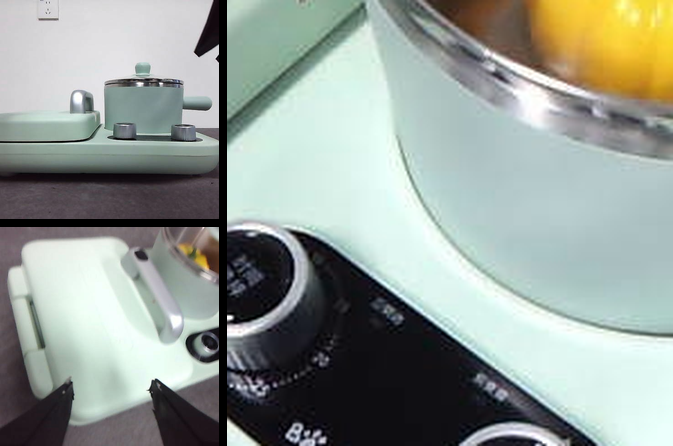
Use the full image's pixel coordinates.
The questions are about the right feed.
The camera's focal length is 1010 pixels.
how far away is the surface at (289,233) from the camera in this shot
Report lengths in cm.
About 25.4 cm.
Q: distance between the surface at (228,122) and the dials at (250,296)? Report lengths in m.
Straight line: 0.070 m.
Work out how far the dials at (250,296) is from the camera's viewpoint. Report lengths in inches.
Depth: 9.7 in.
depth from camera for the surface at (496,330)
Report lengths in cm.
25.9 cm or so.
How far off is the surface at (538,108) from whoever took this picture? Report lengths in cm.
The surface at (538,108) sits about 19.4 cm away.
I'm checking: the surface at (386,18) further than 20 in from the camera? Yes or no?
no
